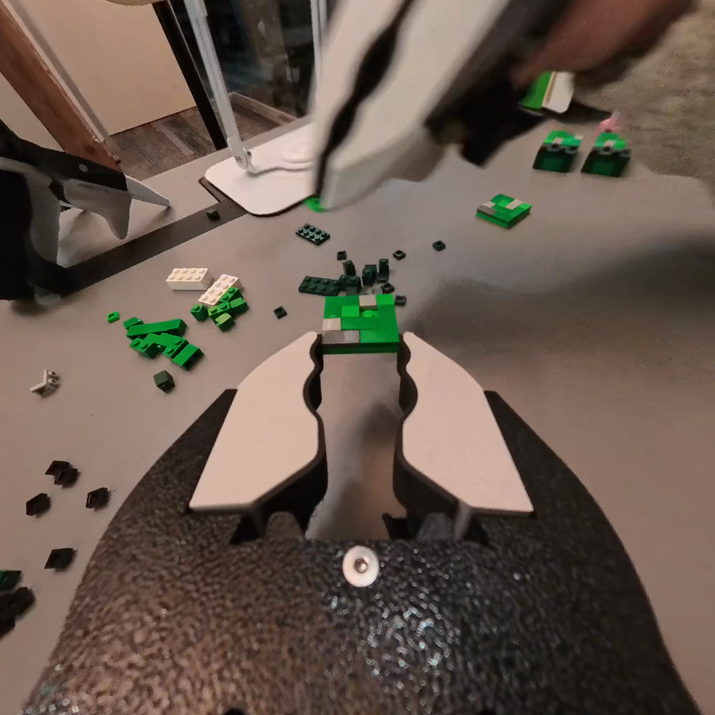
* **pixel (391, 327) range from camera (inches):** 5.0
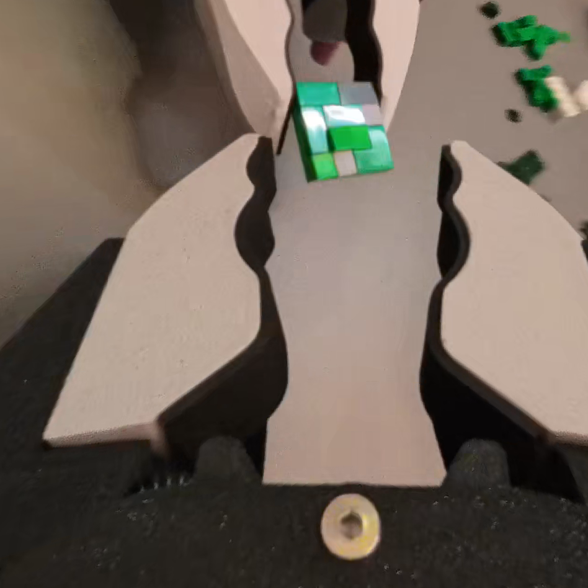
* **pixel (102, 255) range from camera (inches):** 3.7
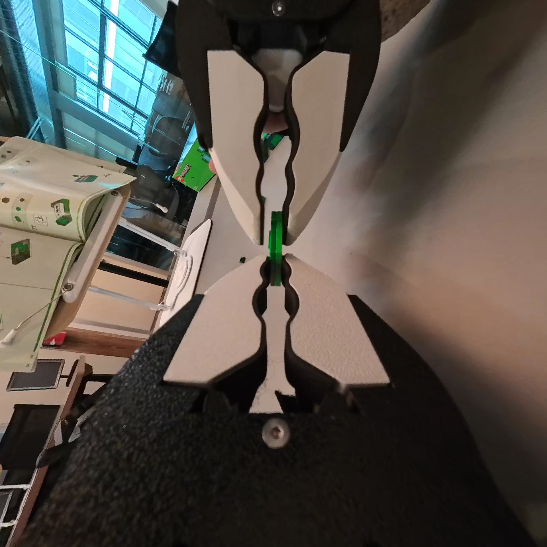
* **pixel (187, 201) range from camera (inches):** 123.2
